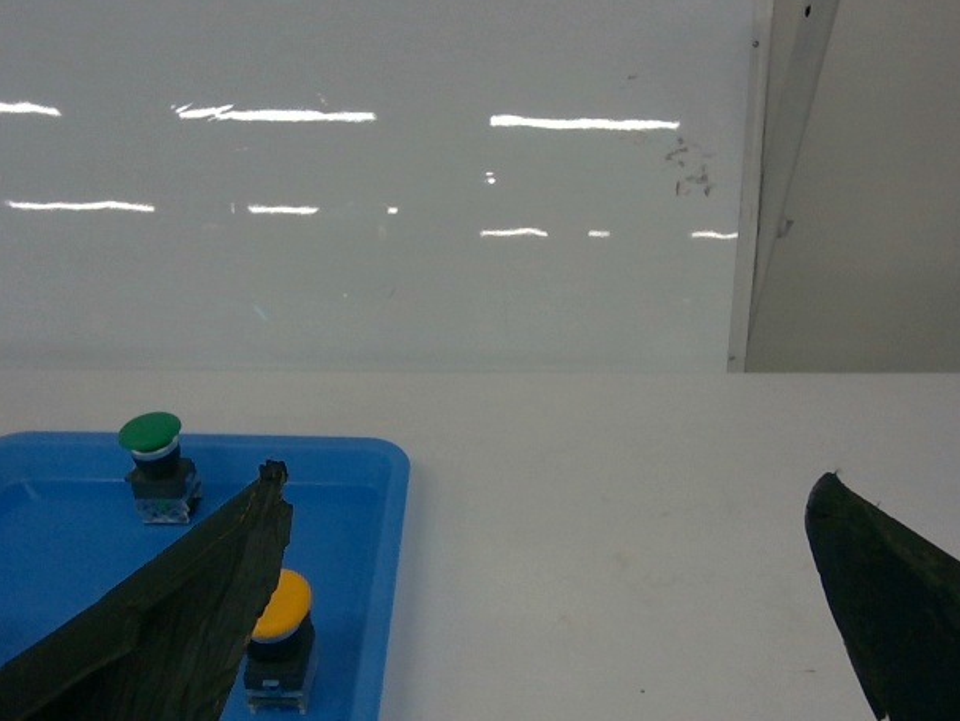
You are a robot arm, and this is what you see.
<question>Still short of the green button after the jaws advance 10 cm straight ahead?</question>
<answer>yes</answer>
<question>The green button, left of the hand or right of it? Tell me briefly.</question>
<answer>Left, that's it.</answer>
